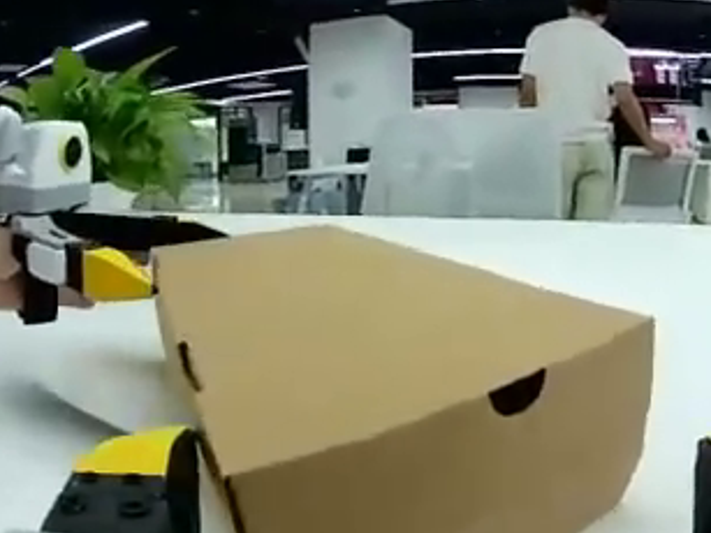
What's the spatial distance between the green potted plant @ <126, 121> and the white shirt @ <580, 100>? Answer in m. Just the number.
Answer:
1.868
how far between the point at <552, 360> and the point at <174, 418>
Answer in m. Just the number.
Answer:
0.242
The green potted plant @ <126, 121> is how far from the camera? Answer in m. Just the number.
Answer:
0.647
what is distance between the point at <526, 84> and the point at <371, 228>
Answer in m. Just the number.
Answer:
1.506
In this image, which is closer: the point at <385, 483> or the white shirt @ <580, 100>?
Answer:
point at <385, 483>
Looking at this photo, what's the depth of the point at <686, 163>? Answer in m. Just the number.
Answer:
1.956
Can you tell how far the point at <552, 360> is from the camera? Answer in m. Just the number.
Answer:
0.137
